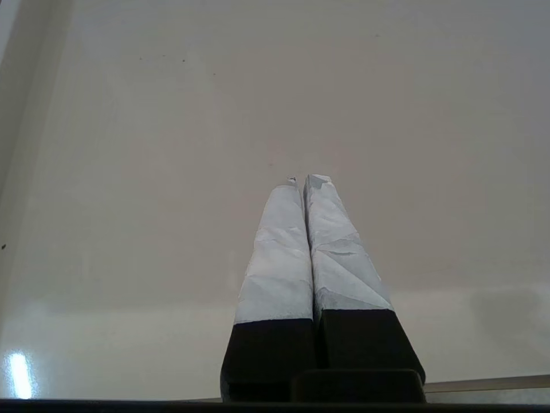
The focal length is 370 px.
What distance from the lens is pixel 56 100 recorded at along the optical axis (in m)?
0.27

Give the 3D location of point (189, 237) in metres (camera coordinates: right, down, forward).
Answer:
(-0.051, 0.018, 0.220)

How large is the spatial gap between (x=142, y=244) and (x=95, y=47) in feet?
0.55

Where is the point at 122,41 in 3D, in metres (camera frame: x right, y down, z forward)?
(-0.118, -0.127, 0.286)

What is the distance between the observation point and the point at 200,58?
273mm

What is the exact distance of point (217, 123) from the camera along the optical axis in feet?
0.83

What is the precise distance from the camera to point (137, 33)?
28.7 cm

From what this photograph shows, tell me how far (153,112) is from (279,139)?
0.298 ft

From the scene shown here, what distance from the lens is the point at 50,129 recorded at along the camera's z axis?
0.26 m

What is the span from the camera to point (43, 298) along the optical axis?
0.21m

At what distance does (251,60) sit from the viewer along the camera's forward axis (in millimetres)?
273

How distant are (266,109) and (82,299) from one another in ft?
0.54

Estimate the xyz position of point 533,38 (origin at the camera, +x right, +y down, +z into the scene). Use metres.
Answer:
(0.182, -0.118, 0.266)

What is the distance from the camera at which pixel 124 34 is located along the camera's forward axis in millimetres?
288

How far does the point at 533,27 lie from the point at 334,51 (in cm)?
14.2

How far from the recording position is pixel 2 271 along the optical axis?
21.7 centimetres

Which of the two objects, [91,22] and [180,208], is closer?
[180,208]

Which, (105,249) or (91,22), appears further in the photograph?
(91,22)

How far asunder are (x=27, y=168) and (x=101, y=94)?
72 millimetres

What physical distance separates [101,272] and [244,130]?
12.6 cm
